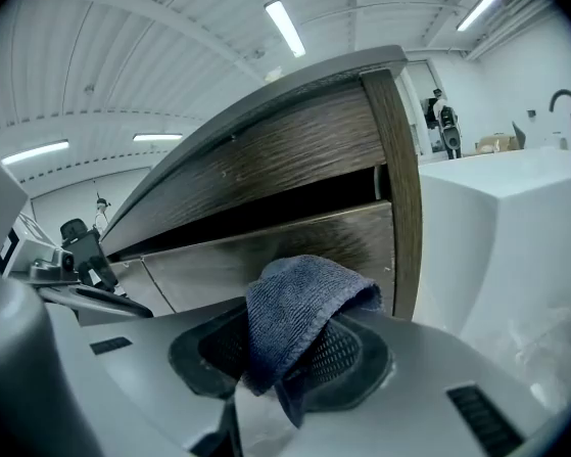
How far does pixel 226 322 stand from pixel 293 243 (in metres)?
0.068

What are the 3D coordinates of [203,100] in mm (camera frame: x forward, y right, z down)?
(2379, -1679, -2628)

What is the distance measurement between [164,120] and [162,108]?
1.026 ft

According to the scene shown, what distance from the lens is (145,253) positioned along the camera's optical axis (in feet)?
0.690

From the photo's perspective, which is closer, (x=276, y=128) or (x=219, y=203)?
(x=276, y=128)

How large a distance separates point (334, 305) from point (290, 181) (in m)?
0.073

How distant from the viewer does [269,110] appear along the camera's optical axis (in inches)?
3.16

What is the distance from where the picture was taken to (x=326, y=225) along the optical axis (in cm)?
10.0

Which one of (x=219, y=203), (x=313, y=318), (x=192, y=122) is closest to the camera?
(x=313, y=318)

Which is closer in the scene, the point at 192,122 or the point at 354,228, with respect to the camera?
the point at 354,228

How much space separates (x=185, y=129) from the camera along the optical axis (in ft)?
9.298

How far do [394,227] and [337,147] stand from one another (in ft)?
0.198

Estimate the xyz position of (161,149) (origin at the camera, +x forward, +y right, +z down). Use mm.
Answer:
(3450, -3603, -2270)

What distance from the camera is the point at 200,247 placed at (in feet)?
0.483

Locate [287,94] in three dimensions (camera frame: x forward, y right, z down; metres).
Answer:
(0.072, 0.002, -0.077)

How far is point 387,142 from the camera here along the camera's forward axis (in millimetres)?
69

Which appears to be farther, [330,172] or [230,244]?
[230,244]

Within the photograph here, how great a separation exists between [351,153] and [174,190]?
152 millimetres

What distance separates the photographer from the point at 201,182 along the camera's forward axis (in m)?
0.113

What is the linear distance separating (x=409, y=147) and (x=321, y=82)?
0.061 m

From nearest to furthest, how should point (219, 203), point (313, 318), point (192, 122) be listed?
1. point (313, 318)
2. point (219, 203)
3. point (192, 122)

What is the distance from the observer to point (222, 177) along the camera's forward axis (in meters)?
0.106

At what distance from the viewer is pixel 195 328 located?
0.052 metres
